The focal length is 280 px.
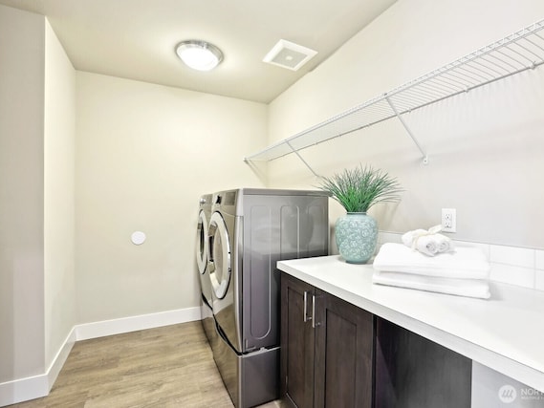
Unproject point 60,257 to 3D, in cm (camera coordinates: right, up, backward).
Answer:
(-158, -40, -216)

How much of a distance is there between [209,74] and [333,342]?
241 cm

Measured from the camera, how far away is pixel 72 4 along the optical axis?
174 centimetres

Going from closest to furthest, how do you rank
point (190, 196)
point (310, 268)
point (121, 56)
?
point (310, 268) < point (121, 56) < point (190, 196)

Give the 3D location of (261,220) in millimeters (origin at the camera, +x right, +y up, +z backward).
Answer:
(-58, -94, -1620)

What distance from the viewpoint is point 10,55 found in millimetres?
1762

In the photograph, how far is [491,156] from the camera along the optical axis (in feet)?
3.86

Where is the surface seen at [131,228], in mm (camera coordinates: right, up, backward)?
(-1337, -237, -2728)

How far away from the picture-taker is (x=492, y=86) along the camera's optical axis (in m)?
1.17

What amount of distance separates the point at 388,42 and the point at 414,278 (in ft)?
4.64

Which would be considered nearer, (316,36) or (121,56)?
(316,36)

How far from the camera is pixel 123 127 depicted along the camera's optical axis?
8.85 feet

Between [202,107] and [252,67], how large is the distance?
82 centimetres

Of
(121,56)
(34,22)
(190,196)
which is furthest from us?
(190,196)

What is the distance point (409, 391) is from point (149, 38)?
101 inches

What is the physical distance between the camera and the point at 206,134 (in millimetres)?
3027

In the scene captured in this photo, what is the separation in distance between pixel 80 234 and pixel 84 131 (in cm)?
92

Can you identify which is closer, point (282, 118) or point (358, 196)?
point (358, 196)

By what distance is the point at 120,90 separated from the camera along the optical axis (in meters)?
2.70

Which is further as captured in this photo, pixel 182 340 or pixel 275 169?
pixel 275 169

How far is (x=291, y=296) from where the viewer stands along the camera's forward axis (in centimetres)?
147

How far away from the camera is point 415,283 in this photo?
1045 millimetres

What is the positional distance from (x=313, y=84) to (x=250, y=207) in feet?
4.74
